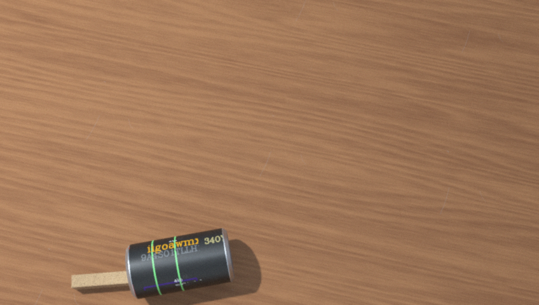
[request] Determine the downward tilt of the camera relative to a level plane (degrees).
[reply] 71 deg.
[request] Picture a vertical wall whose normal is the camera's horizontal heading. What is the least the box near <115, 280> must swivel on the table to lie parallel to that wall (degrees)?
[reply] 4 deg.
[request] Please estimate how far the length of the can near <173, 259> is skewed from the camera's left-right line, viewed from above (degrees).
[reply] 10 deg.
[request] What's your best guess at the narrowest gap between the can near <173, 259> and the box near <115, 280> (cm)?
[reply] 0.5 centimetres.
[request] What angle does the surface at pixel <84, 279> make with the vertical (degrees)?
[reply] 90 deg.
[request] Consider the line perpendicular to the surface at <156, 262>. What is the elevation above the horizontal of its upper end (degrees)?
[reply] 89 deg.
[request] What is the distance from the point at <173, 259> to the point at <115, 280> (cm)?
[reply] 9.0 centimetres.
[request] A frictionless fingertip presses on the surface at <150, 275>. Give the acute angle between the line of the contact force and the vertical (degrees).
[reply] 24 deg.
